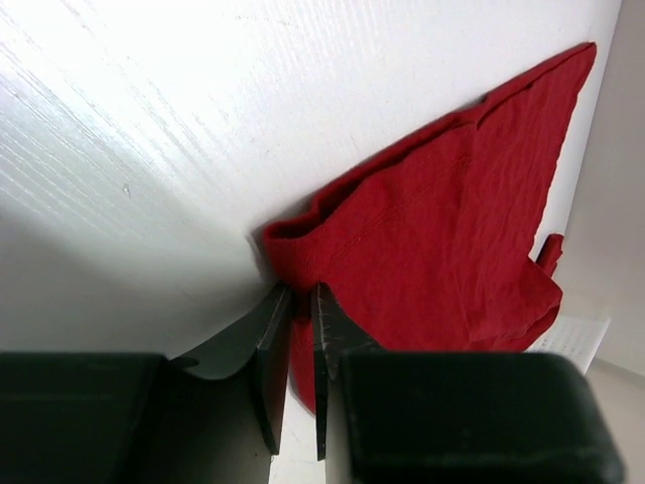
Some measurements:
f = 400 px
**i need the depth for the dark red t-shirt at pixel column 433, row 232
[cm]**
21.5 cm

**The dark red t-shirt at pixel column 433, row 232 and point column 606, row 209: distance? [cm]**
48.2 cm

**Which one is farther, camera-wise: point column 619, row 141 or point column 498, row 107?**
point column 619, row 141

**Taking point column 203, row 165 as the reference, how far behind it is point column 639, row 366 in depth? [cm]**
69.4 cm

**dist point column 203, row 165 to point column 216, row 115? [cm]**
1.4 cm

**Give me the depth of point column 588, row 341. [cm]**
69.7 cm

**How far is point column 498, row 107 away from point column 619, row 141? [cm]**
35.4 cm

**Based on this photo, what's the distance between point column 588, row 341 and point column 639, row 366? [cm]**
21.7 cm

